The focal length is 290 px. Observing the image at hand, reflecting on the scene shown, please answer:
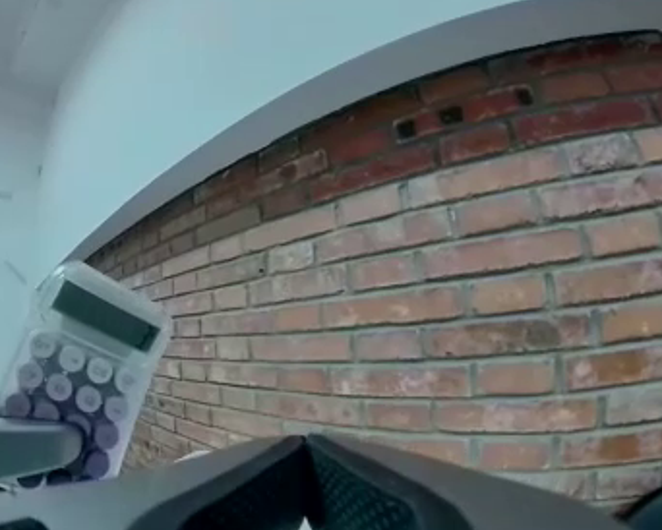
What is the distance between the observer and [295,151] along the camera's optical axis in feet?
1.880

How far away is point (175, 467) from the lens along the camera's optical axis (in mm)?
68

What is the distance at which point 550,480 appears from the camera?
0.302 meters

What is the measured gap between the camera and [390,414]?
433 mm

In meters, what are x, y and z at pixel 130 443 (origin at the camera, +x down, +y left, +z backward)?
(0.686, 0.772, -0.857)

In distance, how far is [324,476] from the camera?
86 mm

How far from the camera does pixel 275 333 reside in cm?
55.9

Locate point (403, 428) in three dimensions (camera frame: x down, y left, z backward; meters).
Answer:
(0.257, -0.119, -0.418)

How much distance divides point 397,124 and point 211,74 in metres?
0.378

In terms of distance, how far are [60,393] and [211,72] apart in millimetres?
612

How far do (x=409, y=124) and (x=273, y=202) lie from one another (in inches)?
11.64

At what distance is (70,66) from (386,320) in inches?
111.40

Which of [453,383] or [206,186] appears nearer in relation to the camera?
[453,383]

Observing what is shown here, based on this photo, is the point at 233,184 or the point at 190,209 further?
the point at 190,209

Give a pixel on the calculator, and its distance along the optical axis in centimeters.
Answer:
(84, 364), 13.8 centimeters

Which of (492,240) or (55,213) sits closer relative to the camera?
(492,240)

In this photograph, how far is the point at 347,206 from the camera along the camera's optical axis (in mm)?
508

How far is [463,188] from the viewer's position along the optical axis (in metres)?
0.418
